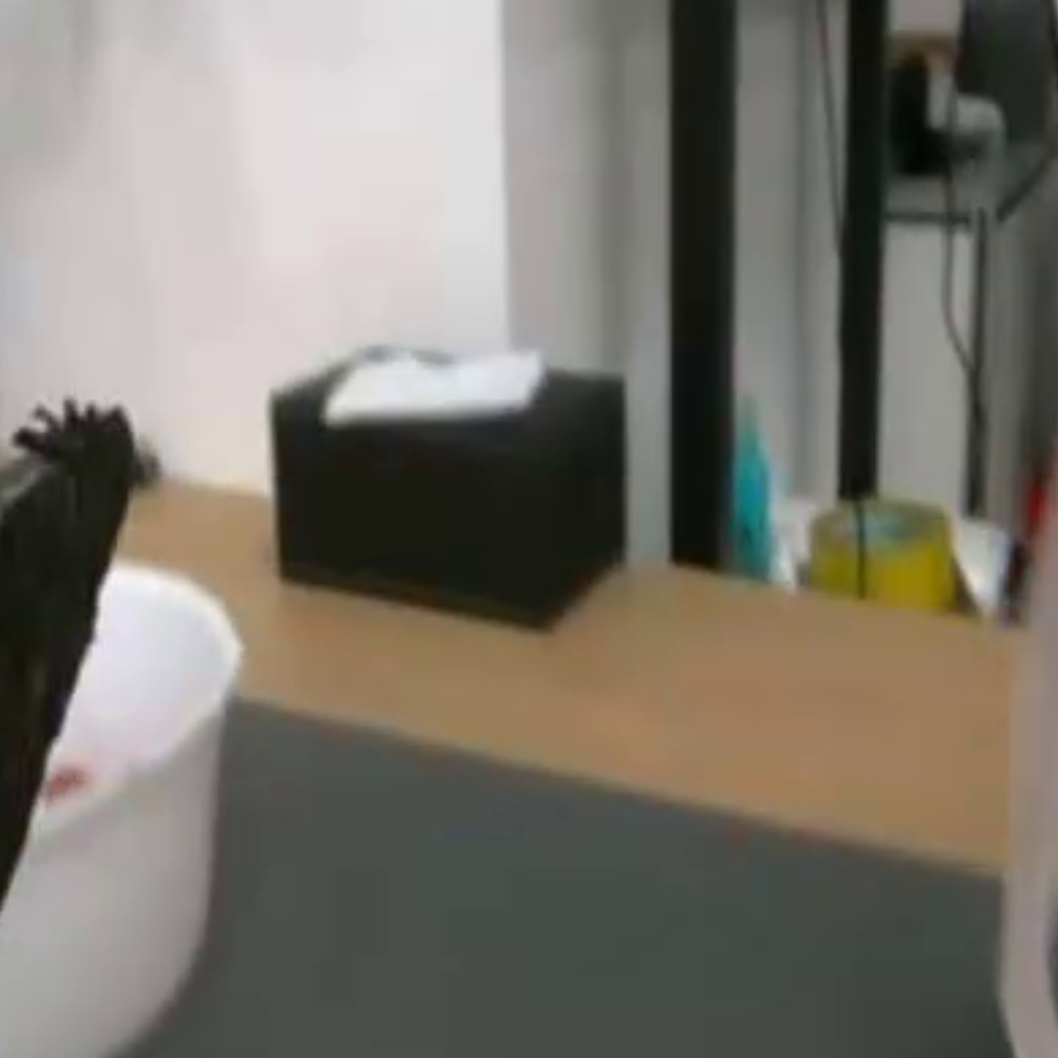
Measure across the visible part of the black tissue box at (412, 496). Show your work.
True span ≈ 22.6 cm
Edge pixels: (274, 495), (623, 500)
Span in pixels = √((623 − 274)² + (500 − 495)²) = 349 px
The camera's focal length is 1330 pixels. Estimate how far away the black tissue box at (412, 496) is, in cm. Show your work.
Distance = focal length × true span ÷ span in pixels = 1330 × 22.6 ÷ 349 = 86.1 cm
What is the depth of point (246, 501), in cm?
101.1
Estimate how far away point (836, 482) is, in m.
1.61
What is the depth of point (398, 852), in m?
0.61
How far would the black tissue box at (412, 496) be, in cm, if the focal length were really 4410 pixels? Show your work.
Distance = focal length × true span ÷ span in pixels = 4410 × 22.6 ÷ 349 = 285.6 cm
